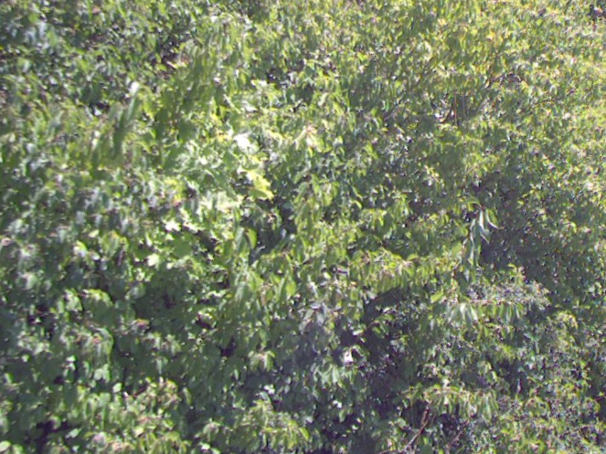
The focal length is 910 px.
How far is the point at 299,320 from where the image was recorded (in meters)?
4.18

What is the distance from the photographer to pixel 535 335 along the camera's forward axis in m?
5.43

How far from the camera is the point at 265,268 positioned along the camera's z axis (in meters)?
4.07

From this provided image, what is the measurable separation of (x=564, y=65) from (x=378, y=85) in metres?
1.82

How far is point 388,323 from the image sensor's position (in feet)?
16.5

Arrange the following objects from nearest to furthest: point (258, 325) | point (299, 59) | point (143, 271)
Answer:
point (143, 271) → point (258, 325) → point (299, 59)

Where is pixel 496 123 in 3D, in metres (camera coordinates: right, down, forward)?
(1.21, -0.62, 5.65)

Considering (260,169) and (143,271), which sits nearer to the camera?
(143,271)

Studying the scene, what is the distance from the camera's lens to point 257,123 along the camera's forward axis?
424cm

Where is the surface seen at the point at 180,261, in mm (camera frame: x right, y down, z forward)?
(-543, 149, 4048)

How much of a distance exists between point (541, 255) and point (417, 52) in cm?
171

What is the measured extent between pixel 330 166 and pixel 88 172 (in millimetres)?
1911

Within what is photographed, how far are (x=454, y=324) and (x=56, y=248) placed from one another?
2.03 m

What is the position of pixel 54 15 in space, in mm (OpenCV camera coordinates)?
(-963, -793, 3507)

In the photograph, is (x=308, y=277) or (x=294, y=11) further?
(x=294, y=11)

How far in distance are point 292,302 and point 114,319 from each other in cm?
88

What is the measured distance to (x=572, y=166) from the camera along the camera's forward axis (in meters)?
5.94

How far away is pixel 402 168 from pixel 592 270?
182cm

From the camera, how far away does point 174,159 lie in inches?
158

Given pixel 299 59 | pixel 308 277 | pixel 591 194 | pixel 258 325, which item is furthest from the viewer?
pixel 299 59

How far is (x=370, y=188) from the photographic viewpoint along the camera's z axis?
5.14m

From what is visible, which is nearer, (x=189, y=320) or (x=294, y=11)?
(x=189, y=320)

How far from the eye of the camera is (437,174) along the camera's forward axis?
521 cm
